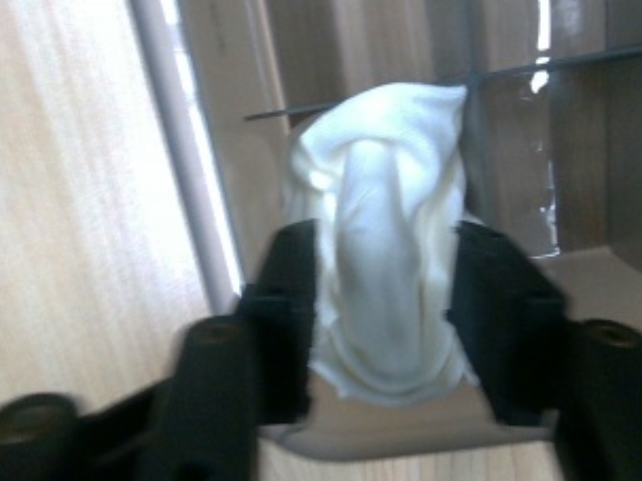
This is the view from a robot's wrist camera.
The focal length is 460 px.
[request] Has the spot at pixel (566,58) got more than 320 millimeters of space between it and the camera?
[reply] no
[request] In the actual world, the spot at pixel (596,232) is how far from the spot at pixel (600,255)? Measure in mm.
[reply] Straight line: 9 millimeters.
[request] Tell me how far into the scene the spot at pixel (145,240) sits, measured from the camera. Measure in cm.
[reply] I'd say 18.2 centimeters.
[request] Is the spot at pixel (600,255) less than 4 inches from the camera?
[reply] no
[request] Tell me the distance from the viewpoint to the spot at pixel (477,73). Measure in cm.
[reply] Somewhere near 15.7 centimeters.
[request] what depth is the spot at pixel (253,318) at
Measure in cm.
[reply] Its depth is about 7.6 centimeters.
